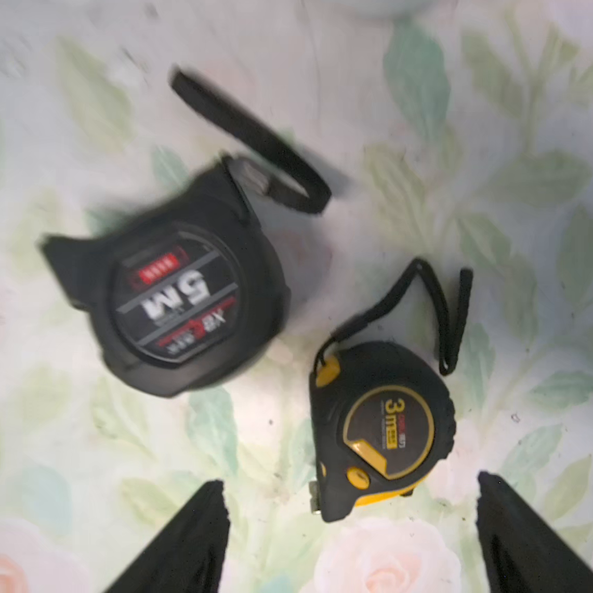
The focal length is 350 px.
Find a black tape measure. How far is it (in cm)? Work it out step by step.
Pixel: (381, 405)
Opposite edges: (309, 382), (450, 398)
Size in the image = √((450 - 309)² + (398 - 382)²) = 142 px
Real size ≈ 6.0 cm
Depth = focal length · real size / size in the image = 350 · 6.0 / 142 = 14.8 cm
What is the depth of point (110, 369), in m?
0.120
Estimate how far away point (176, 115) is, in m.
0.149
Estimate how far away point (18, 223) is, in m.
0.144
